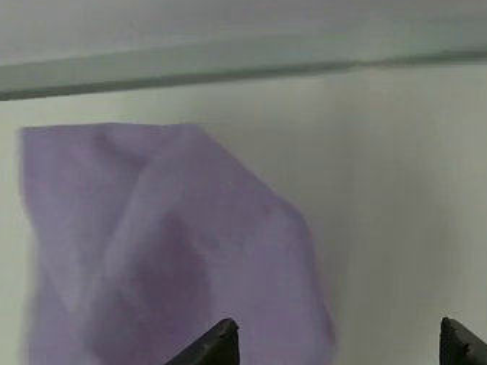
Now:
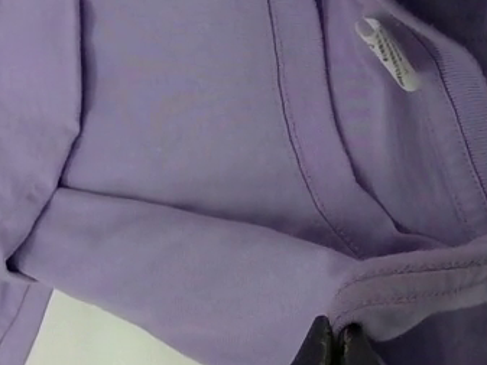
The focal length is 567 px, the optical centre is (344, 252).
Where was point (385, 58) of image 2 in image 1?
out of view
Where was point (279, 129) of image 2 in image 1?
out of view
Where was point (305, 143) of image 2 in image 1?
out of view
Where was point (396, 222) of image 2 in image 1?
out of view
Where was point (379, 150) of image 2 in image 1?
out of view
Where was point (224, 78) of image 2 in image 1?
out of view
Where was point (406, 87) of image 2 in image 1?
out of view
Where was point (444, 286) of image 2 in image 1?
out of view
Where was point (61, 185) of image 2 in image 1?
out of view
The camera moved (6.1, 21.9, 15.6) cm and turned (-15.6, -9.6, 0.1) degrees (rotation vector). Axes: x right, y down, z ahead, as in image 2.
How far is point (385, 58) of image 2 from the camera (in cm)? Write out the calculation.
Match in image 1: out of view, so can't triangulate
Depth ≈ 18.1 cm
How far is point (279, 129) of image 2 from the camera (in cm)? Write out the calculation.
Match in image 1: out of view, so can't triangulate
Depth ≈ 22.2 cm
